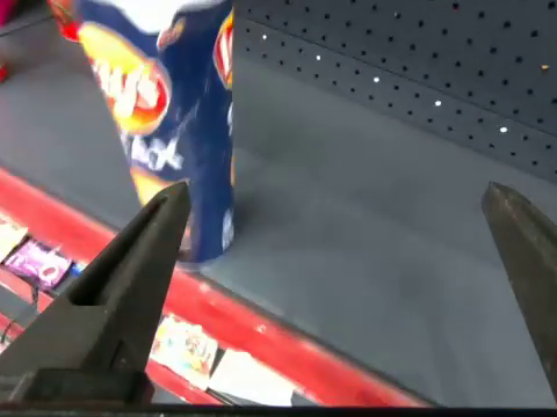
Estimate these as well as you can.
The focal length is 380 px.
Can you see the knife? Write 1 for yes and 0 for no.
0
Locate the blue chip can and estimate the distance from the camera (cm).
186,104, 16.5 centimetres
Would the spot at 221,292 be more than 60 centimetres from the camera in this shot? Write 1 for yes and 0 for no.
0
